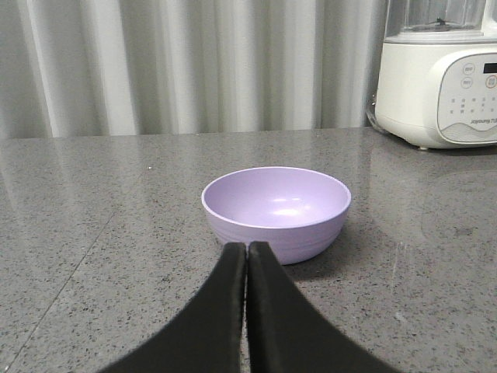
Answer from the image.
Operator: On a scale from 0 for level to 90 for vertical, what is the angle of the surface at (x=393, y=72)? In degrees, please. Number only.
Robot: 89
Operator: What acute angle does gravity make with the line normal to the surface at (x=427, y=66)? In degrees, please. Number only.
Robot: 80
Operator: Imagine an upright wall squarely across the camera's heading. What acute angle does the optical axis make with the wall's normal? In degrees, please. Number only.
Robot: 23
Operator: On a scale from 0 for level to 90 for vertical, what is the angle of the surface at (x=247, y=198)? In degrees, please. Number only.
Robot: 60
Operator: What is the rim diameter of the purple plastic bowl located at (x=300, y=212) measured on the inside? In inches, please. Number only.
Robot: 5.0
